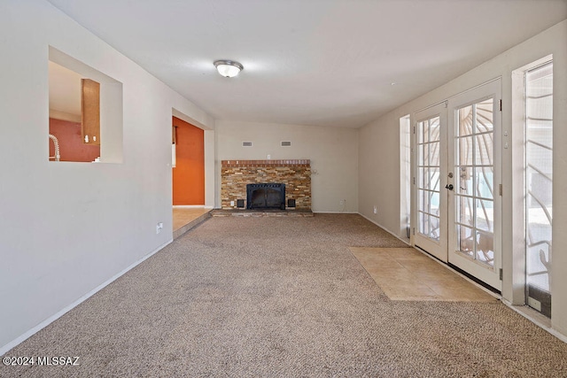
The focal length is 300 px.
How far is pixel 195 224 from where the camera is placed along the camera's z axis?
5891 mm

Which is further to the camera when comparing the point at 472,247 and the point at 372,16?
the point at 472,247

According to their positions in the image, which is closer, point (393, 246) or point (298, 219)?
point (393, 246)

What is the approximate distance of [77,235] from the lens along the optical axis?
247cm

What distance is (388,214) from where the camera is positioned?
5.39m

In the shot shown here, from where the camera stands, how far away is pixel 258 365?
167 cm

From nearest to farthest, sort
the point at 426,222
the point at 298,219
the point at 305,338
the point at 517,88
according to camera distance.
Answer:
the point at 305,338, the point at 517,88, the point at 426,222, the point at 298,219

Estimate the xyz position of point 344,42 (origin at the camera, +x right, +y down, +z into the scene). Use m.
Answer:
(0.52, -1.26, 2.54)

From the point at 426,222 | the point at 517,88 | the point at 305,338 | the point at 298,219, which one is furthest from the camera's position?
the point at 298,219

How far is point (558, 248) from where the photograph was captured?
2027 millimetres

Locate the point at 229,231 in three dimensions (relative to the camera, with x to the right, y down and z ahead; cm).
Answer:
(-99, 77, 539)

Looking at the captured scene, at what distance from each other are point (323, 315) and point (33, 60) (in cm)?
273

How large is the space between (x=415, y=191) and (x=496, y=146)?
1.66 metres

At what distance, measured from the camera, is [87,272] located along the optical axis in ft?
8.48

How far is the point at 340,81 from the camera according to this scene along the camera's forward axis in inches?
145

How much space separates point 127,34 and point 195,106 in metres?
3.05

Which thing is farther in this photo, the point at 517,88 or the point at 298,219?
the point at 298,219

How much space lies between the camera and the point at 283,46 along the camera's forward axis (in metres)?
2.69

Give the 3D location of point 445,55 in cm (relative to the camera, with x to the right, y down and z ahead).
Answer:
(145, -120, 265)

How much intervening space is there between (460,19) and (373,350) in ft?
7.43

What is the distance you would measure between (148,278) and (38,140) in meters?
1.61

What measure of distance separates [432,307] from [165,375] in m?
2.01

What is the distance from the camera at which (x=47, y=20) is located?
2.12 m
